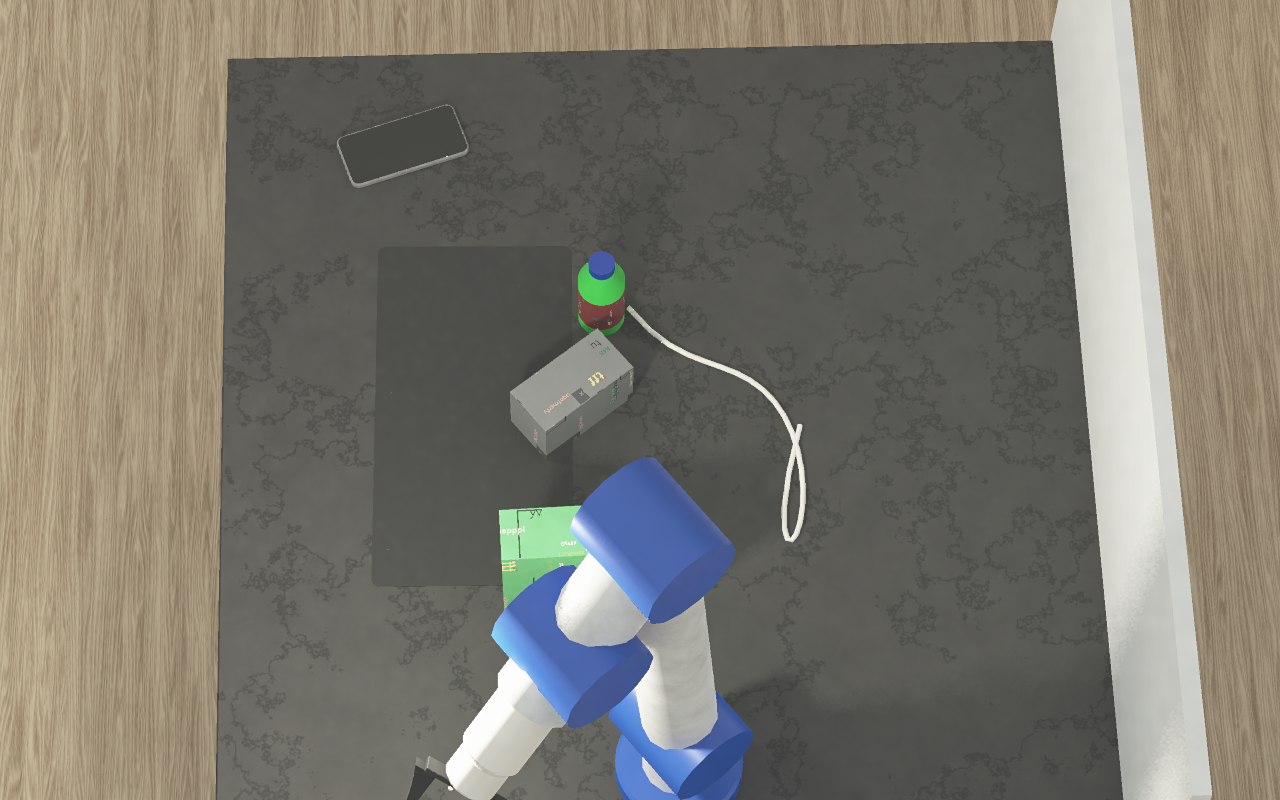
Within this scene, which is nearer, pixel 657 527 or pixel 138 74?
pixel 657 527

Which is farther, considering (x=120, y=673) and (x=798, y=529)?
(x=120, y=673)

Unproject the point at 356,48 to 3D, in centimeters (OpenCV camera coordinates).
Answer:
(-39.6, -49.1, 540.8)

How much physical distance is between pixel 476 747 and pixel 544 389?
715 millimetres

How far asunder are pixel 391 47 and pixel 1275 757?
5.143 ft

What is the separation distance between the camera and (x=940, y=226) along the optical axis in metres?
4.521

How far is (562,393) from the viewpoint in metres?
4.334

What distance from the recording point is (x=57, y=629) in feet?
16.455

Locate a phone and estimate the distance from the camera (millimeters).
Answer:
(402,146), 4550 millimeters

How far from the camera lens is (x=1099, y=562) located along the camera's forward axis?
433.3cm

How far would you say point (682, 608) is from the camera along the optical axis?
141.96 inches

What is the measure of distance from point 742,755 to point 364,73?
1.006m

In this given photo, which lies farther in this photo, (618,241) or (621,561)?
(618,241)

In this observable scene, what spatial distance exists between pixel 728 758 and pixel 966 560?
1.358 feet

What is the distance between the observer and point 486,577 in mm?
4316

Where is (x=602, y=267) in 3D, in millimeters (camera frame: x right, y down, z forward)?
(-42, -149, 4348)

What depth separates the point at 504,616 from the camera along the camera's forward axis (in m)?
3.656

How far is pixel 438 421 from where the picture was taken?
4.401 metres
